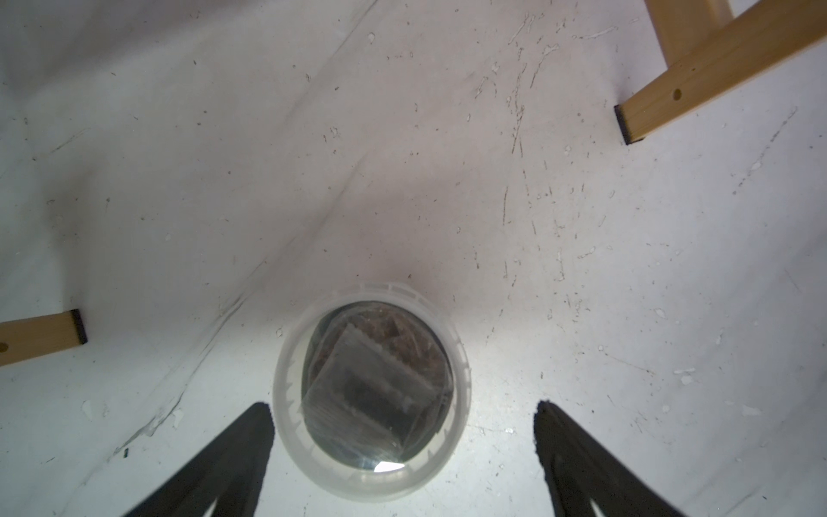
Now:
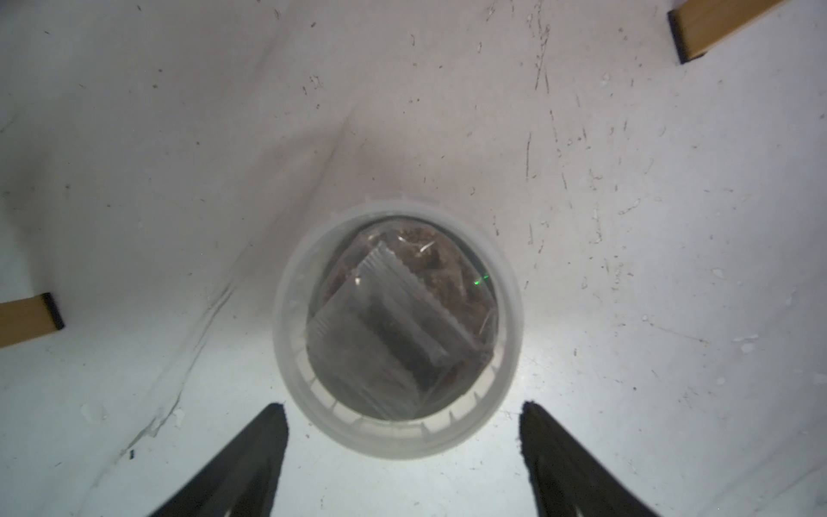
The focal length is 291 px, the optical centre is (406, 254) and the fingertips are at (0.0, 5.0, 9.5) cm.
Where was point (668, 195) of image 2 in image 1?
[617, 245]
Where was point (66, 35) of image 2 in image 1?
[129, 77]
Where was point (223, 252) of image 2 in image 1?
[239, 267]
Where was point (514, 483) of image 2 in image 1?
[486, 497]
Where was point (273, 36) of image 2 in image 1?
[303, 94]
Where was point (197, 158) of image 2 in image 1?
[227, 185]
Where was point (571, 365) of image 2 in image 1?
[538, 387]
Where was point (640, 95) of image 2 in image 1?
[594, 165]
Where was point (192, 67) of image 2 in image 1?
[233, 112]
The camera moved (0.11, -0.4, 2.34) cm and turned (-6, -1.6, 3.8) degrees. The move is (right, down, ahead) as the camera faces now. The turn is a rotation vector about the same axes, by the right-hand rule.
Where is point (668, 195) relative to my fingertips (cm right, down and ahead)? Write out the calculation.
In image 1: (617, 245)
Lens distortion: small
With the camera's turn undone = (617, 245) rotated by (6, 1.6, -3.8) degrees = (630, 199)
Disparity in x = 630 - 668 = -38 px
Pixels from centre = 630 - 406 = 224 px
Depth = (focal length * move right - pixels from centre * move ahead) / disparity = (291 * 0.11 - 224 * 2.34) / (-38) = (32.01 - 524.16) / (-38) = -492.15 / (-38) = 13.0 cm
Right of the camera = (x - centre x) * depth / focal length = (668 - 406) * 13.0 / 291 = 11.7 cm
Down from the camera = (y - centre y) * depth / focal length = (195 - 254) * 13.0 / 291 = -2.6 cm
Offset = (right, down, depth) - fingertips = (11.7, -2.6, 13.0) - (0.0, 5.0, 9.5) = (11.7, -7.6, 3.5) cm
Between the fingers? no
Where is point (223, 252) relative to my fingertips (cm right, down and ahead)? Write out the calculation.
In image 1: (239, 267)
Lens distortion: small
With the camera's turn undone = (239, 267) rotated by (6, 1.6, -3.8) degrees = (250, 247)
Disparity in x = 250 - 223 = 27 px
Pixels from centre = 250 - 406 = -156 px
Depth = (focal length * move right - pixels from centre * move ahead) / disparity = (291 * 0.11 - (-156) * 2.34) / 27 = (32.01 - (-365.04)) / 27 = 397.05 / 27 = 14.7 cm
Right of the camera = (x - centre x) * depth / focal length = (223 - 406) * 14.7 / 291 = -9.2 cm
Down from the camera = (y - centre y) * depth / focal length = (252 - 254) * 14.7 / 291 = -0.1 cm
Offset = (right, down, depth) - fingertips = (-9.2, -0.1, 14.7) - (0.0, 5.0, 9.5) = (-9.2, -5.1, 5.2) cm
Between the fingers? no
